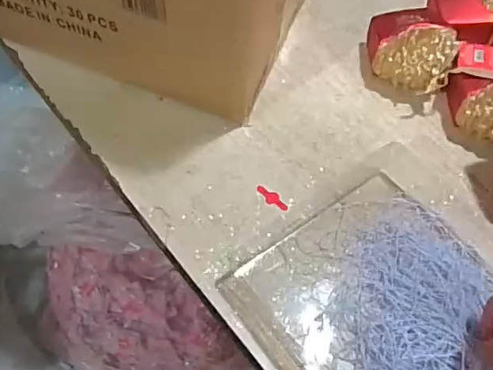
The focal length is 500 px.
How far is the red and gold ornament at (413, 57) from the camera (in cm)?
45.5
